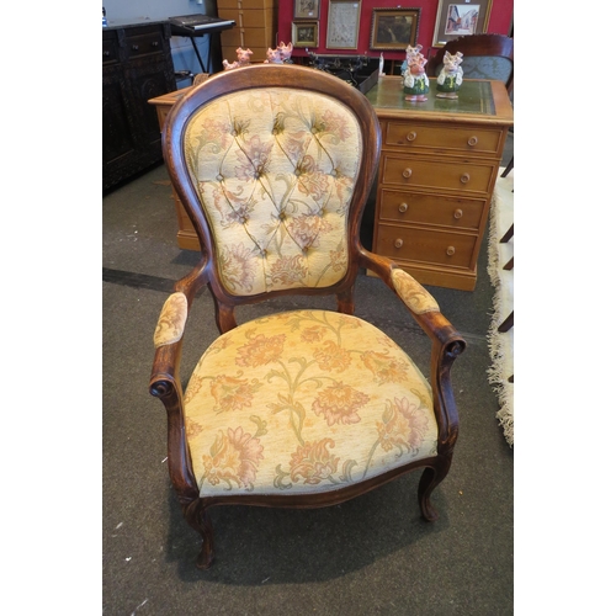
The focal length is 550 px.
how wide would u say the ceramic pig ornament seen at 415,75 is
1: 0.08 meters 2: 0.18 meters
1: 0.08 meters
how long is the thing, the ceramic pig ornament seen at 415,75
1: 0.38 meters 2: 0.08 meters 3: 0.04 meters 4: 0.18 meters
4: 0.18 meters
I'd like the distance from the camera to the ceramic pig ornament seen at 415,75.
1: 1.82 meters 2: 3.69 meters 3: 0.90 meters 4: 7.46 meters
1: 1.82 meters
